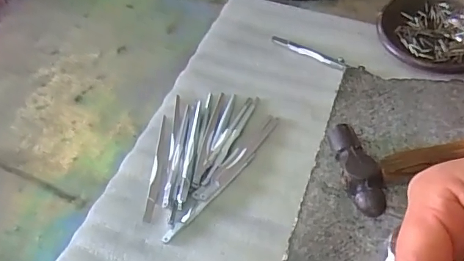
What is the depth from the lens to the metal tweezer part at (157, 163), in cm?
37.5
